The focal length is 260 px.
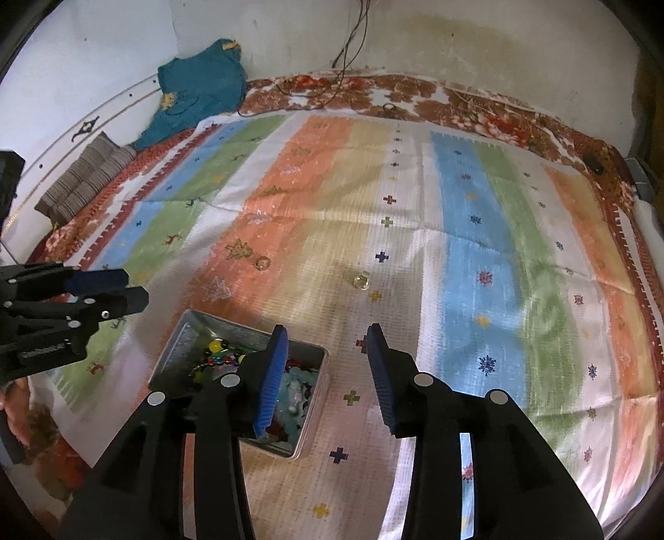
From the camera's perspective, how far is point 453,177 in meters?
0.410

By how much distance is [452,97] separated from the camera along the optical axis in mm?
610

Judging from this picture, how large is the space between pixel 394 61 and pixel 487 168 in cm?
58.1

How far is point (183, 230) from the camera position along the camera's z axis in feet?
1.188

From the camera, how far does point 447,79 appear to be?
25.28 inches

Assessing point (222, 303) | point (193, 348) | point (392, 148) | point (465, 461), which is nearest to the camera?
point (465, 461)

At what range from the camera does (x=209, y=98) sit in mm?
662

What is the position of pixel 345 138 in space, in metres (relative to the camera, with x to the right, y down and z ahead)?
(0.031, -0.288, 0.503)

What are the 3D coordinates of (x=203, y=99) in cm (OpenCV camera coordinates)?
(-44.5, -59.6, 65.5)

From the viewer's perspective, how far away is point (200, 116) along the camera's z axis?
66.4 centimetres

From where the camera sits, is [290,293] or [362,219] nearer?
[290,293]

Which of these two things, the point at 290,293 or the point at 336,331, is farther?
the point at 290,293

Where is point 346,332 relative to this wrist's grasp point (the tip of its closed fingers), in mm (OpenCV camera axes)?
(14, 26, 129)

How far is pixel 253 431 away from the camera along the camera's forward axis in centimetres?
6.3

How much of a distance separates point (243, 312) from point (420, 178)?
0.353 metres

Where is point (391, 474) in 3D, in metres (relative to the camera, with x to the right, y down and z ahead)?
(0.049, 0.166, 0.156)

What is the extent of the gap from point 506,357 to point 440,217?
0.215 meters

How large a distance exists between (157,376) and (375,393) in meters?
0.195

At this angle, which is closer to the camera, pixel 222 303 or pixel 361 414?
pixel 361 414

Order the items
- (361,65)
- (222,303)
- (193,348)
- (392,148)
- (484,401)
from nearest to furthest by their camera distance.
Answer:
(484,401), (193,348), (222,303), (392,148), (361,65)

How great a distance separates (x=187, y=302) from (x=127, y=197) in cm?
43.8

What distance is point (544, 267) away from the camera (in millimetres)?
284

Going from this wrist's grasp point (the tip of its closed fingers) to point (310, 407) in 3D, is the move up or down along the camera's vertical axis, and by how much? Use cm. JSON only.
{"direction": "down", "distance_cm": 5.5}

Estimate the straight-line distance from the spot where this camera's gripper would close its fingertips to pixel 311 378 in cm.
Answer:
10.7

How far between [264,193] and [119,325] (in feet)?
1.023

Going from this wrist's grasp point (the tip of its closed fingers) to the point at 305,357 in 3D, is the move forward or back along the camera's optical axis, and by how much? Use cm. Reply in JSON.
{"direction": "forward", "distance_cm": 7.7}

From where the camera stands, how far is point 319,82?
740 mm
